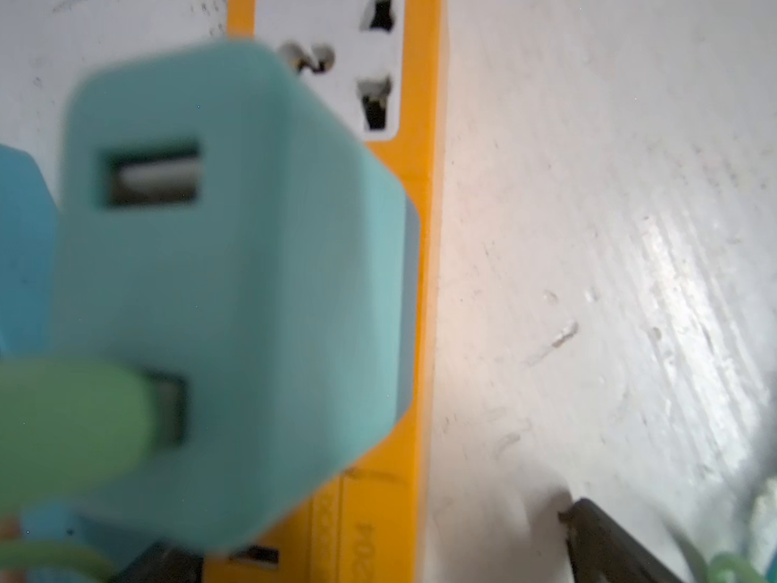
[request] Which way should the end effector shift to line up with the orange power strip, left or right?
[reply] left
